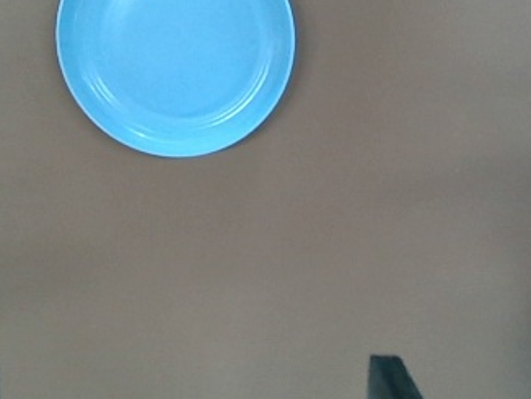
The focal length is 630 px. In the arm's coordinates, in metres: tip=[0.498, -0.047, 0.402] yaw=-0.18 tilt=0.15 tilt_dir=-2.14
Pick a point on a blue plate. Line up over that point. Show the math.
Blue plate: at (178, 36)
Spot straight below the gripper: (239, 94)
Offset right in the image ≈ -0.052 m
Offset up in the image ≈ 0.051 m
Image right, in the arm's axes = (cos(yaw), sin(yaw)) = (cos(-0.18), sin(-0.18)) = (0.984, -0.179)
Image up, in the arm's axes = (-sin(yaw), cos(yaw)) = (0.179, 0.984)
Move = offset right × image right + offset up × image up = -0.052 × (0.984, -0.179) + 0.051 × (0.179, 0.984) = (-0.042, 0.059) m
Goal = tip + move = (0.498, -0.047) + (-0.042, 0.059) = (0.456, 0.012) m
Length of the move = √((-0.042)² + 0.059²) = 0.072 m
Already lined up (within 0.02 m)? 0.072 ≥ 0.02, so no
